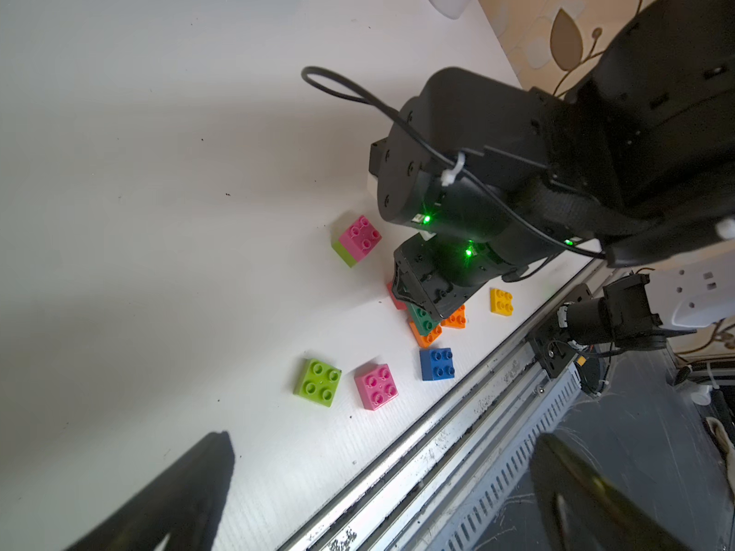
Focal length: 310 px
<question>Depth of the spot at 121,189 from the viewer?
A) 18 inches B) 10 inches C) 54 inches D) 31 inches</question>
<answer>B) 10 inches</answer>
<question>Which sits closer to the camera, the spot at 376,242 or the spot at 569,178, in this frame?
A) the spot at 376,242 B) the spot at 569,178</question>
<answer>B) the spot at 569,178</answer>
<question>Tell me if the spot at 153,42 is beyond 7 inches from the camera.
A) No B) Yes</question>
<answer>B) Yes</answer>
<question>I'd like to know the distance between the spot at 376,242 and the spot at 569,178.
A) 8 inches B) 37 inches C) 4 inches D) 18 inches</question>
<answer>A) 8 inches</answer>
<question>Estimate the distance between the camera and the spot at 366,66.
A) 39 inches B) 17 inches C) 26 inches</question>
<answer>B) 17 inches</answer>
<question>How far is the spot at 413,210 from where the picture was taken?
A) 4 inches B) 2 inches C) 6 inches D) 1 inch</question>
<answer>C) 6 inches</answer>
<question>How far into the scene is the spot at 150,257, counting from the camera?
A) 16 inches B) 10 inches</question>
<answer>B) 10 inches</answer>
